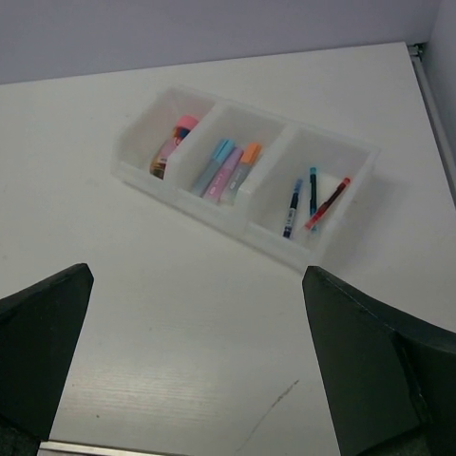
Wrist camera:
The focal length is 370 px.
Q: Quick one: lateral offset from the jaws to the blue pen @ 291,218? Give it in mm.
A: Right 119mm
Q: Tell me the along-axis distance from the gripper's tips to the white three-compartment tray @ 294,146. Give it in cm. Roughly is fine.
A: Around 34cm
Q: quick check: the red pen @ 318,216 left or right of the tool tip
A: Right
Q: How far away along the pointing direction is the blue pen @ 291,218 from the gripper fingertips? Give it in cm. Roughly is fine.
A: Around 27cm
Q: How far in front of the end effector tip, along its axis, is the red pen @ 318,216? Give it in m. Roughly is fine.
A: Around 0.26m
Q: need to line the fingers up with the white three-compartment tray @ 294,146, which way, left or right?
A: Right
